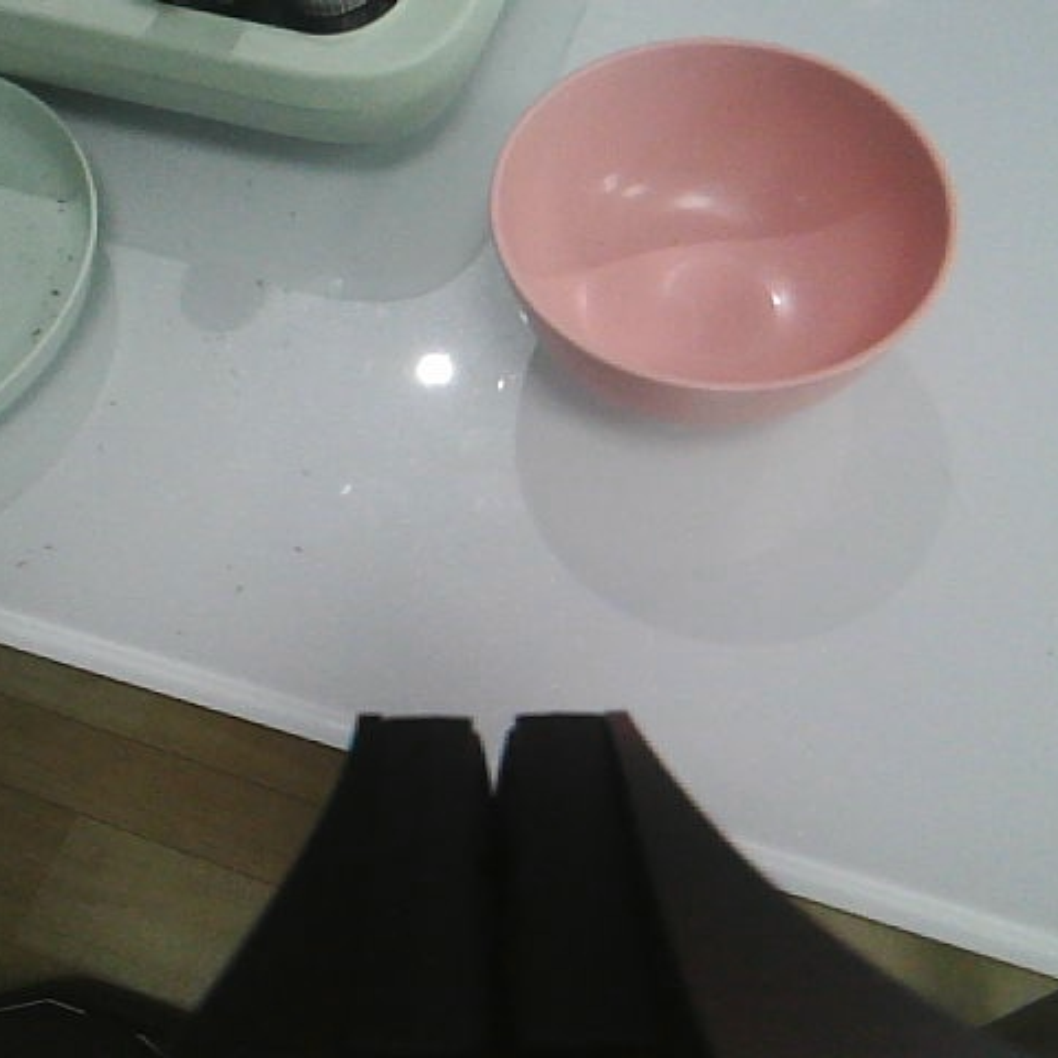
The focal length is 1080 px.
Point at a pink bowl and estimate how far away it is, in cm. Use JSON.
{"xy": [724, 219], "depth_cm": 35.6}
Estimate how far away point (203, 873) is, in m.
1.068
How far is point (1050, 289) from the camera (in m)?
0.374
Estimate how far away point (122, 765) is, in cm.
111.2
